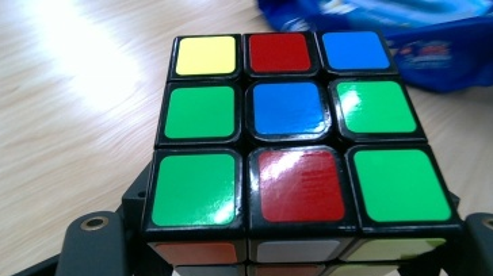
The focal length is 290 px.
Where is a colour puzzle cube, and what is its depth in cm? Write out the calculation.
Position in the image: (298, 199)
Opposite edges: (153, 163), (433, 157)
Size in pixels = √((433 - 153)² + (163 - 157)²) = 280 px
Actual size ≈ 6.3 cm
Distance from the camera = focal length × actual size / size in pixels = 290 × 6.3 / 280 = 6.5 cm
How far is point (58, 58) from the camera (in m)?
0.247
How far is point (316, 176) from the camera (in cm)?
6.4
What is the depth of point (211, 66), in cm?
8.3
